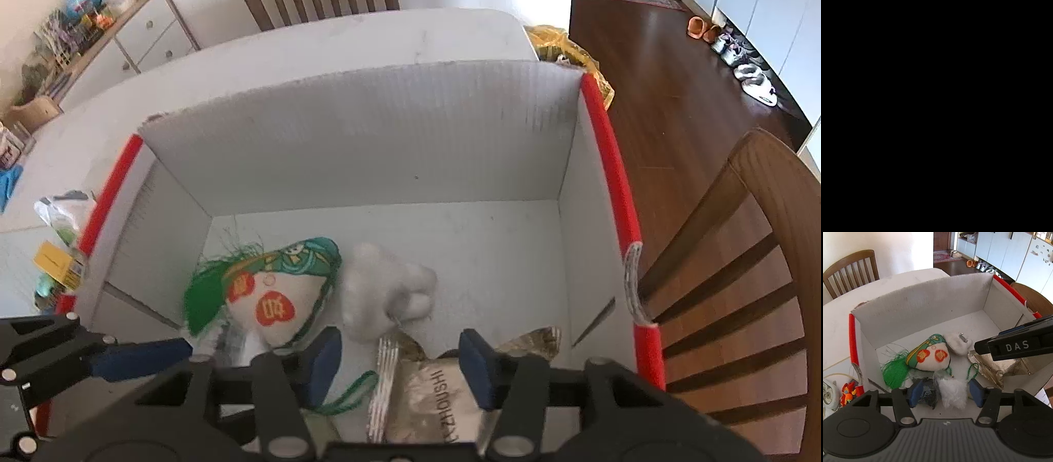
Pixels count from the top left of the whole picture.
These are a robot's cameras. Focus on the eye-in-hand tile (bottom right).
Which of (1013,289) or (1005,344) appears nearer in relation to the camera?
(1005,344)

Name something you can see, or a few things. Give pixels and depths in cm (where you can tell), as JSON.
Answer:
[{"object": "crumpled clear bag", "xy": [953, 394]}, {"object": "green tassel", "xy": [896, 370], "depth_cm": 22.8}, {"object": "foil packet", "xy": [993, 366], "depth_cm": 20.1}, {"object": "orange toy", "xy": [847, 393], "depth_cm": 19.4}, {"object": "white fluffy pouch", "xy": [958, 343], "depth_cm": 23.0}, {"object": "white cardboard box", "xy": [921, 290], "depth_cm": 20.6}]

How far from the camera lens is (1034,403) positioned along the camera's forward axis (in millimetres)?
63

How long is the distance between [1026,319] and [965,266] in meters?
2.38

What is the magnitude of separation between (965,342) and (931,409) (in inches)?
5.12

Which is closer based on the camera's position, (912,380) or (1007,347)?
(1007,347)

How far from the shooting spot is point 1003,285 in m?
0.22

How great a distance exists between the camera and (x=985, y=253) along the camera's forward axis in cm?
175.4

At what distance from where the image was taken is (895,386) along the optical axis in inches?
8.45

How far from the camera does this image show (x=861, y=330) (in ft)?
0.66

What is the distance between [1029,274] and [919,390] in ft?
6.36

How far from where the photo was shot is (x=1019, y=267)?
4.374ft

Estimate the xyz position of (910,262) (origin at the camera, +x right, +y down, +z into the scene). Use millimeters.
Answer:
(-266, -773, 1008)

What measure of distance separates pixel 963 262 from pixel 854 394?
2.74 m

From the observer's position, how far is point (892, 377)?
22.2cm

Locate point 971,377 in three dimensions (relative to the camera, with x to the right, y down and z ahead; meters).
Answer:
(0.059, 0.054, 0.226)

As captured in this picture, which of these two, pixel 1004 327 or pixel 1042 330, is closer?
pixel 1042 330

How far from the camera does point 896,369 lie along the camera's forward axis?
229 mm
